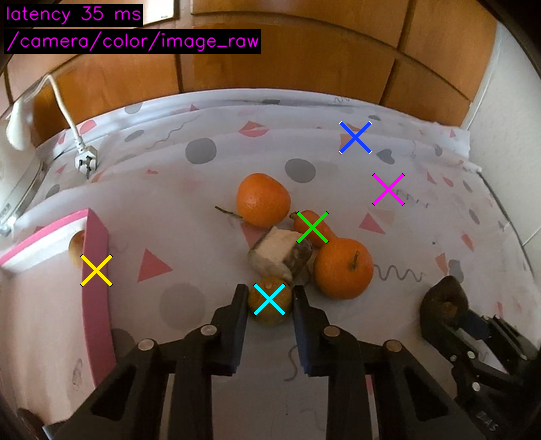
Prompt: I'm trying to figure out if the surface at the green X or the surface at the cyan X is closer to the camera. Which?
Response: the surface at the cyan X

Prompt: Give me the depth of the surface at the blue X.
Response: 20.8 centimetres

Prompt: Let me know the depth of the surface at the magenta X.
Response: 20.0 centimetres

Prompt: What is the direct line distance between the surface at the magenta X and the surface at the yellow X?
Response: 27.6 centimetres

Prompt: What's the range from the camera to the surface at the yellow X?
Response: 9.9 centimetres

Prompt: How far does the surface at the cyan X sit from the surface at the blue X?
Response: 20.8 centimetres

